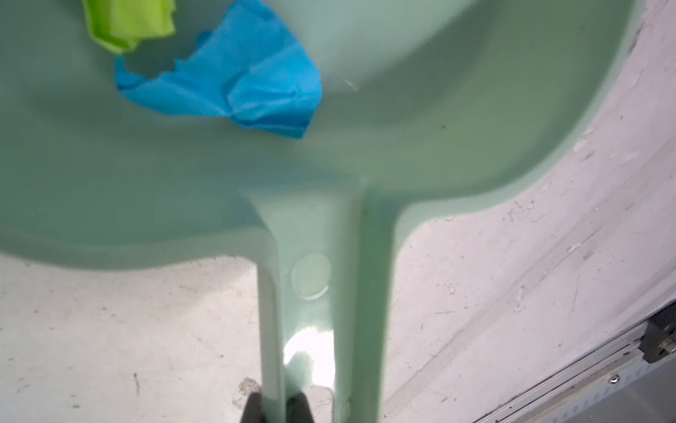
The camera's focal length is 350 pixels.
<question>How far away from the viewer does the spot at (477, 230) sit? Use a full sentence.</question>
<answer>The depth of the spot at (477, 230) is 6.3 inches.</answer>
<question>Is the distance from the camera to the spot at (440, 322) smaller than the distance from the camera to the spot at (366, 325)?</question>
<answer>No</answer>
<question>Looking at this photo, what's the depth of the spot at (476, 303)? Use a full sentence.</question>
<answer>The camera sees the spot at (476, 303) at a depth of 7.6 inches.</answer>
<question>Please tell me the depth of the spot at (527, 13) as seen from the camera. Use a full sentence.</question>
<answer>The depth of the spot at (527, 13) is 3.7 inches.</answer>
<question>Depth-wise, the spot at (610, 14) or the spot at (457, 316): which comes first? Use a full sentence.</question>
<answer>Weighing the spot at (610, 14) against the spot at (457, 316) for camera distance, the nearer is the spot at (610, 14).</answer>
